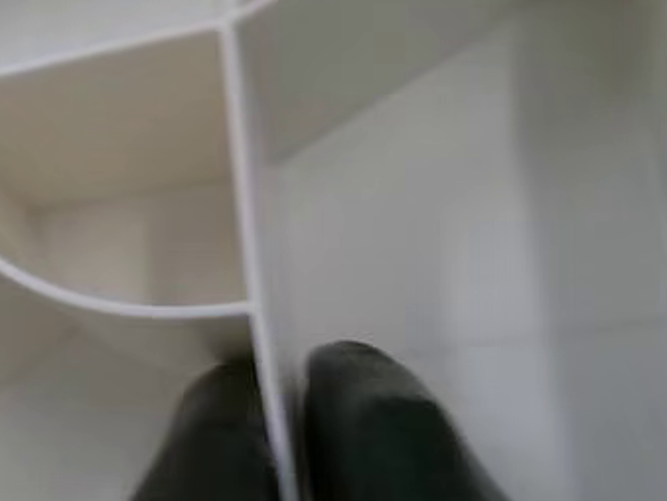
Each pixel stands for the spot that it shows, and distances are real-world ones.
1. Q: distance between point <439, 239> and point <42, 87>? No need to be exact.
About 2in
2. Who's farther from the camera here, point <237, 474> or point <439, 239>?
Point <439, 239>
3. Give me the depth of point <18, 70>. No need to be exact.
About 4in
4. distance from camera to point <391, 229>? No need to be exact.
About 5in
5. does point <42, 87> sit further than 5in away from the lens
No
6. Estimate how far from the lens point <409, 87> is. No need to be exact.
About 5in
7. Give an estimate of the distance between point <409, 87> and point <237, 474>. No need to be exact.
About 3in
